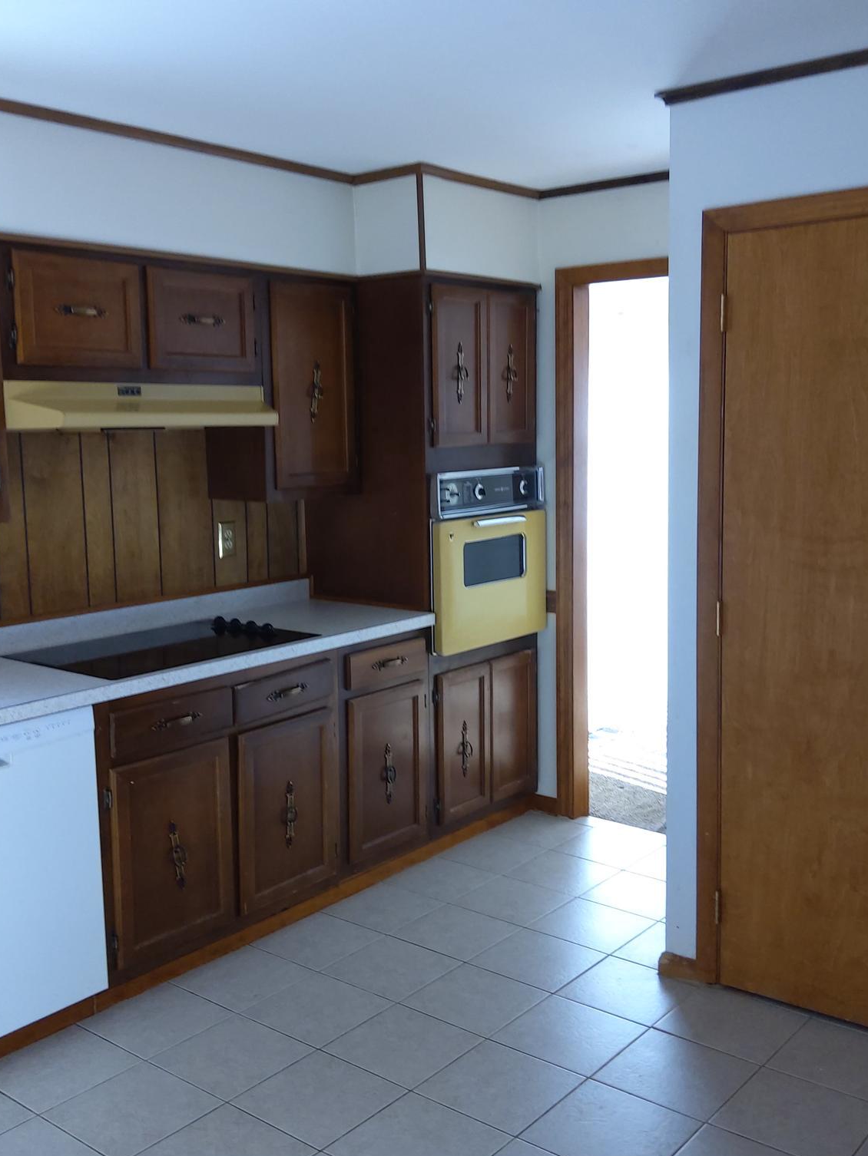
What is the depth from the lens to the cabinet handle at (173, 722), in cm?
326.0
